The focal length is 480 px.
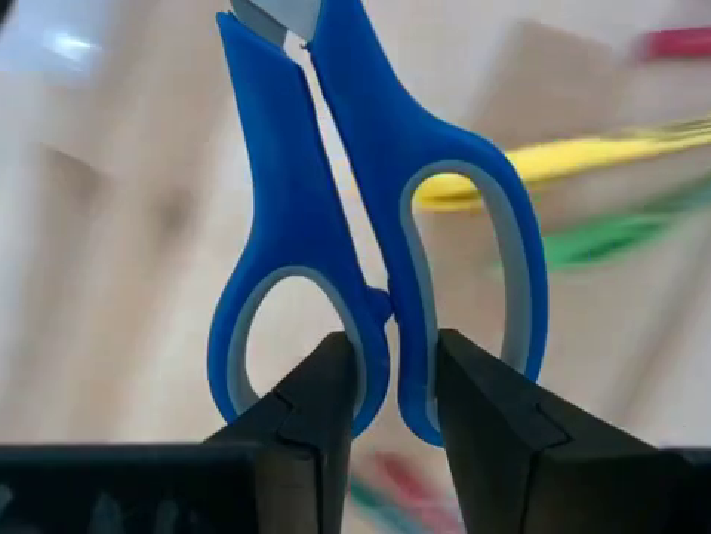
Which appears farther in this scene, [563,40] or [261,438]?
[563,40]

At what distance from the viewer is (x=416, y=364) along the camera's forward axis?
0.10 m

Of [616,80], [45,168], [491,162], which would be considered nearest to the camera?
[491,162]

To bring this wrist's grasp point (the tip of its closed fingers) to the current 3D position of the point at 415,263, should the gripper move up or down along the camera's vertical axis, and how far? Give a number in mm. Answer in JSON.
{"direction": "up", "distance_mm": 21}

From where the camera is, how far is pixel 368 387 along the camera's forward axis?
0.10 meters

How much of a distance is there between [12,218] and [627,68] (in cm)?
26.6

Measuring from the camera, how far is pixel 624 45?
0.16 m

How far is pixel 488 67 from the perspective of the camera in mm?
174

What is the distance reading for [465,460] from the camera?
0.08 metres

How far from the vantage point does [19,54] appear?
0.21 meters

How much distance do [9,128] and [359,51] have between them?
0.21 metres

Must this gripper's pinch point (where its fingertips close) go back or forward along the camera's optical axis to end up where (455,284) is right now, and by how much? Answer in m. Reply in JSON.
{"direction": "forward", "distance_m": 0.076}

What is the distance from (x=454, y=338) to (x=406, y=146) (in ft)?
0.13

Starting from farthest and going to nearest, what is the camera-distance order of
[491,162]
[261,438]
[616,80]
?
[616,80], [491,162], [261,438]

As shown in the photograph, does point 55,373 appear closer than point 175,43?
No

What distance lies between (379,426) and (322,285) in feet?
0.40

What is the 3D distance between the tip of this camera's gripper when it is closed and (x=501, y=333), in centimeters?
8.8

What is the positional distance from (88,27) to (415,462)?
0.23 m

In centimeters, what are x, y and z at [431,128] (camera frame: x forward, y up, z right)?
(8.8, 2.5, 1.4)

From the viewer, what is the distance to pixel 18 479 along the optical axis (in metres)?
0.03

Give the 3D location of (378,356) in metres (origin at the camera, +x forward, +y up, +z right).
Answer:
(0.099, -0.018, 0.005)

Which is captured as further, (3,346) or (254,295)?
(3,346)

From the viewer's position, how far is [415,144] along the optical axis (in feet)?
0.29

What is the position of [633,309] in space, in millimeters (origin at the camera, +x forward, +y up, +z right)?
(173, -15, 101)

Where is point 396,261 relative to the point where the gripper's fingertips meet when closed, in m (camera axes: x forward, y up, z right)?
(-0.014, 0.021, -0.002)

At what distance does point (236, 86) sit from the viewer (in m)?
0.09

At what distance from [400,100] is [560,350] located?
0.13m
